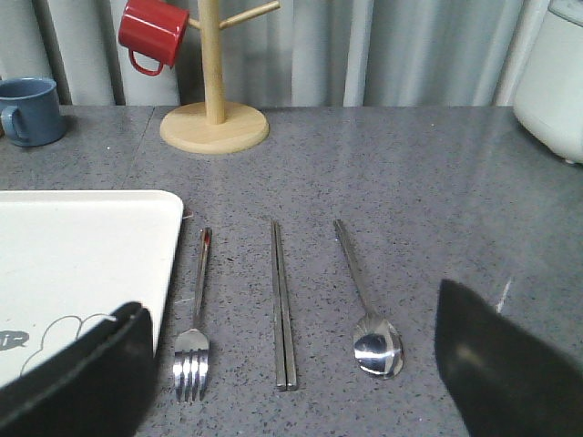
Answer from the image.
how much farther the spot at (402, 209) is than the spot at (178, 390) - 7.5 in
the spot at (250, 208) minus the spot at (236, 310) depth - 4.6 in
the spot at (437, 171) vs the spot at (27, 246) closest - the spot at (27, 246)
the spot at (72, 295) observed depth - 14.6 in
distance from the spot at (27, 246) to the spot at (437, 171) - 18.0 in
